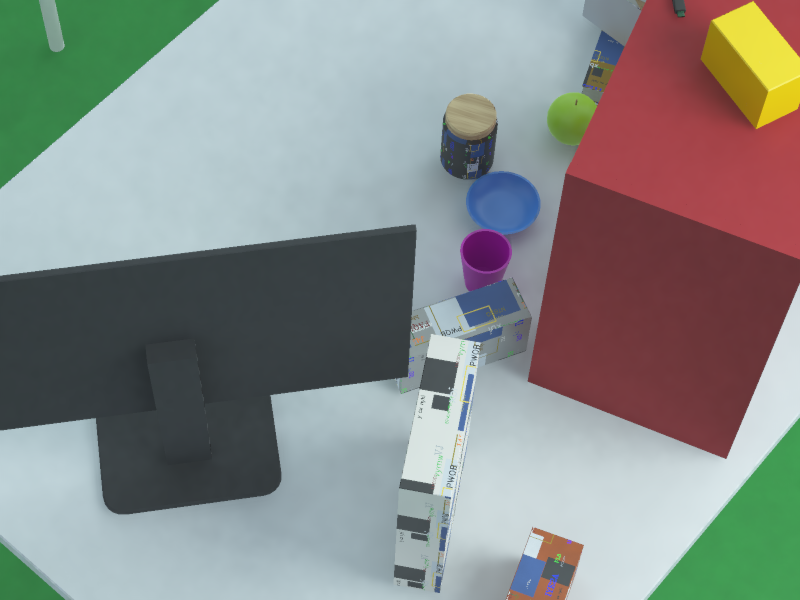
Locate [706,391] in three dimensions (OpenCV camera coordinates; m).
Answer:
(0.364, 0.109, 2.241)

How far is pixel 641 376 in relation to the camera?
7.465 ft

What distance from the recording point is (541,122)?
2605mm

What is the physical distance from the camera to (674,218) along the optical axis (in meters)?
1.972

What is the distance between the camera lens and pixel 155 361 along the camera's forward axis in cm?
209.4

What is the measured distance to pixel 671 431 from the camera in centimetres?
235.9

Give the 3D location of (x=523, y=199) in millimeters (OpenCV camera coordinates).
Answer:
(166, -135, 2536)

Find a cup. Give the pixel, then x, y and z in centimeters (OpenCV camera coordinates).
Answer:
[484, 258], at (11.1, -5.4, 247.0)

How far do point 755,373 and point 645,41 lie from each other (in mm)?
403

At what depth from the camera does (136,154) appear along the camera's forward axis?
2.563 meters

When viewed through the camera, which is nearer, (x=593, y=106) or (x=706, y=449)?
(x=706, y=449)

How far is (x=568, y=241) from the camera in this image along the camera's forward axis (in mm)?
2093

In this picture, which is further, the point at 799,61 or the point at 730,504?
the point at 730,504

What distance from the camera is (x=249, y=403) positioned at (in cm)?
237.1

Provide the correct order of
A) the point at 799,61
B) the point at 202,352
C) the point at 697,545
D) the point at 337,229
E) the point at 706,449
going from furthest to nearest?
1. the point at 697,545
2. the point at 337,229
3. the point at 706,449
4. the point at 202,352
5. the point at 799,61

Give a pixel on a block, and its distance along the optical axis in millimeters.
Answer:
(753,64), 1974 millimeters

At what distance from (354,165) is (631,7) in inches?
17.05

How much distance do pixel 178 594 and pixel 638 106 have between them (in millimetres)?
798

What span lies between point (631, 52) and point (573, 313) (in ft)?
1.079
